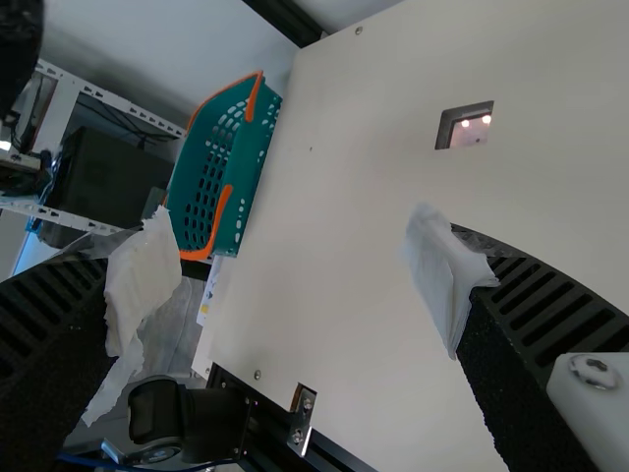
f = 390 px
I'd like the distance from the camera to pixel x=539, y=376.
6.5 centimetres

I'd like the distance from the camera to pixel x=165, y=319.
247.0 centimetres

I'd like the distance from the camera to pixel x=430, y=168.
44.5 centimetres

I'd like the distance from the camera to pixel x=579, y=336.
7.1 centimetres

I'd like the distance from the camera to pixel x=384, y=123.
51.8 centimetres

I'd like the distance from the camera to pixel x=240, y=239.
70.7 centimetres

